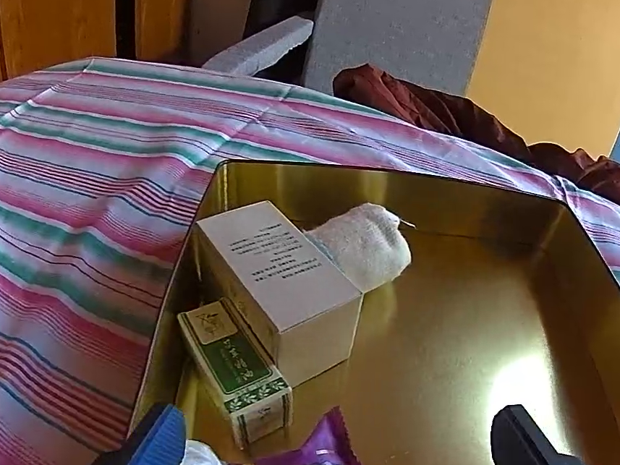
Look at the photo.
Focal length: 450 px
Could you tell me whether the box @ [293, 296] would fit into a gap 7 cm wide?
Yes.
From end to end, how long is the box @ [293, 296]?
Roughly 10.9 cm at its longest.
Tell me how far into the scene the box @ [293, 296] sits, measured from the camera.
Looks like 21.2 cm.
